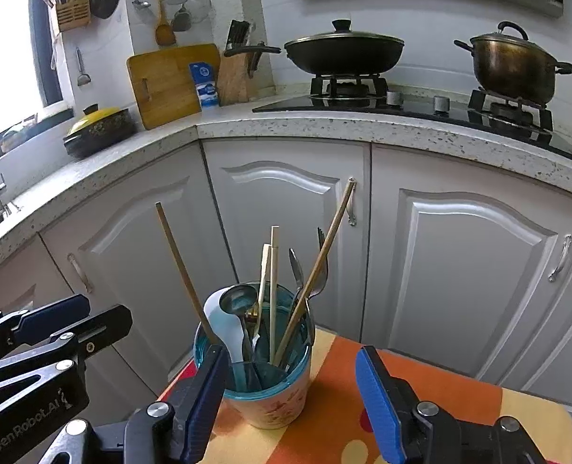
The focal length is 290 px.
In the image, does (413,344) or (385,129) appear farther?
(413,344)

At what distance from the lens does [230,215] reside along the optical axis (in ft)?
2.715

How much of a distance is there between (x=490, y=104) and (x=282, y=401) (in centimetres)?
79.3

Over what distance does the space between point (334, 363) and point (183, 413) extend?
1.089 ft

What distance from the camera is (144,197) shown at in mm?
630

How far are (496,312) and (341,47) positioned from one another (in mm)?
690

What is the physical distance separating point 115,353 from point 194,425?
71.7 centimetres

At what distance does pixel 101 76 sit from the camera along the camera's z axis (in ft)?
2.795

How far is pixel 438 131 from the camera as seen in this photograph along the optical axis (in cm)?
40.3

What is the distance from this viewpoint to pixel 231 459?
0.841 ft

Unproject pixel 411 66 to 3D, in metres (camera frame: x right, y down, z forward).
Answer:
(0.420, -0.589, 0.824)

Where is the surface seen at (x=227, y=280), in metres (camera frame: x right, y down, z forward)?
(-0.198, 0.159, 0.956)

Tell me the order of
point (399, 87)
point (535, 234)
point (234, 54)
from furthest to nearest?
point (399, 87) > point (234, 54) > point (535, 234)

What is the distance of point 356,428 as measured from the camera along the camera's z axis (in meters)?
0.276

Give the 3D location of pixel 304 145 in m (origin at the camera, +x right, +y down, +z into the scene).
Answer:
(0.037, -0.180, 0.581)

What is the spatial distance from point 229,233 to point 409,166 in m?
0.563

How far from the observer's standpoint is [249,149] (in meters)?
0.663

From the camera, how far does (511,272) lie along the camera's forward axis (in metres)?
0.445

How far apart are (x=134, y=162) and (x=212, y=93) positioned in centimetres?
54.3

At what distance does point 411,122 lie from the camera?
439 millimetres

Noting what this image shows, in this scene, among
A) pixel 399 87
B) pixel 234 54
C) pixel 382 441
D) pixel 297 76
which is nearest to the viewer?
pixel 382 441

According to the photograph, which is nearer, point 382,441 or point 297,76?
point 382,441

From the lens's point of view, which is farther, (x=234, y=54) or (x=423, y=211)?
(x=234, y=54)
